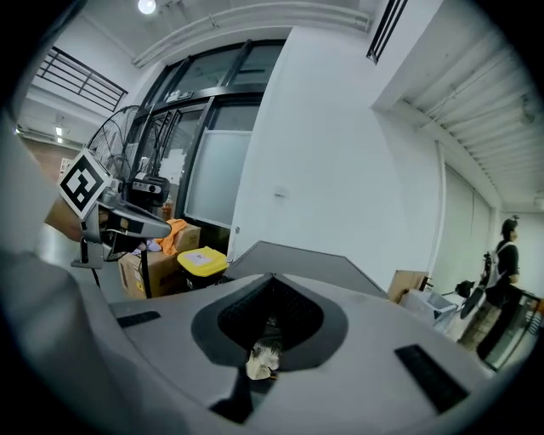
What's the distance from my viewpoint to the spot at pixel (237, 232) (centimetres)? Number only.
64.3
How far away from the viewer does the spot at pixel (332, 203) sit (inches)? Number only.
41.1
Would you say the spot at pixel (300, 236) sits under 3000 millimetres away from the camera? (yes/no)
yes
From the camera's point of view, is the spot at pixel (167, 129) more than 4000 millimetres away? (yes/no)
no
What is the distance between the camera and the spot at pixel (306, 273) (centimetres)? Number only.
48.2
